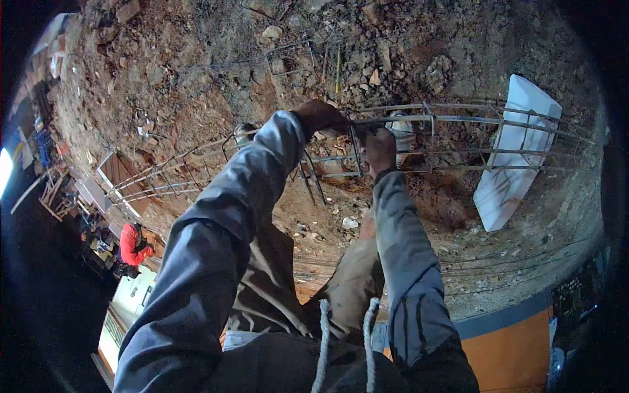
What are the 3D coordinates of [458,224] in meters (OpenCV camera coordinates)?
(0.839, 0.187, 0.896)

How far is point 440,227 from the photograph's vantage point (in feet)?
3.087

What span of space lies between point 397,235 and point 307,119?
0.761ft

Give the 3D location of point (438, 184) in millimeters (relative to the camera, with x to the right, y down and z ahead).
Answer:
(559, -32, 741)

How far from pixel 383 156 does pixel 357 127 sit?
84 mm

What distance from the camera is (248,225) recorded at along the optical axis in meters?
0.240

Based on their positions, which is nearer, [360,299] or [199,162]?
[360,299]

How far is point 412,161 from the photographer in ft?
2.320

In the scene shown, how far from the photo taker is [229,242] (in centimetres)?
21.3

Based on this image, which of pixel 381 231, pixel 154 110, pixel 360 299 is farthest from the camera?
pixel 154 110

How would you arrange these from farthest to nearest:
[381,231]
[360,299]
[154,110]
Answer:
[154,110], [360,299], [381,231]

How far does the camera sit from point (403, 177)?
0.344m

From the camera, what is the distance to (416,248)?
276 mm

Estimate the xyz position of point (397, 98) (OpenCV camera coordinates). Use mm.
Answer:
(270, -286, 528)

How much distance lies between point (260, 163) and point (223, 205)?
0.078 meters

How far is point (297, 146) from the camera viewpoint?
11.43 inches

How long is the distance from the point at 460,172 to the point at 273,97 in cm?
79.5

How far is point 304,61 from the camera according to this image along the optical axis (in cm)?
53.0

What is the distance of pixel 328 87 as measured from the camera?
587 mm

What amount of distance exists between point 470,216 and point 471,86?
28.35 inches

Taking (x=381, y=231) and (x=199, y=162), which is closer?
(x=381, y=231)

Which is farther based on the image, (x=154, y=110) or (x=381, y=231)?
(x=154, y=110)

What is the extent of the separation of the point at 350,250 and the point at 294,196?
52.9 cm
